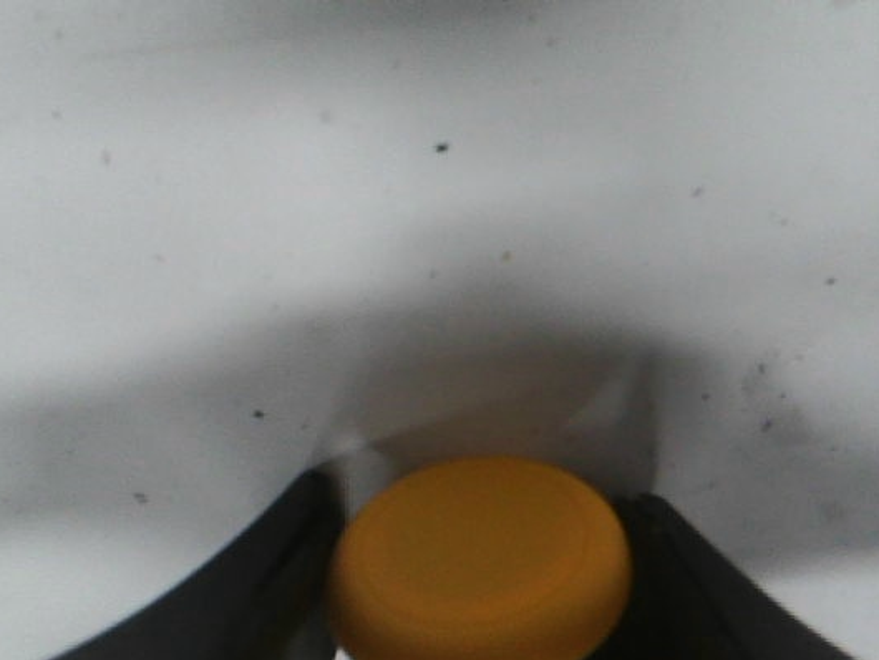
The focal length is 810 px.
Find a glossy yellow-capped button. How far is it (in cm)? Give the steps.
Location: (480, 579)
Opposite edges: (328, 595), (630, 557)
Span in pixels = √((630 − 328)² + (595 − 557)²) = 304 px
Real span ≈ 3.7 cm
Distance = focal length × real span ÷ span in pixels = 810 × 3.7 ÷ 304 = 9.9 cm
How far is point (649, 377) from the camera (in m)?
0.115
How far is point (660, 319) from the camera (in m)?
0.111
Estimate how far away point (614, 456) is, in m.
0.120
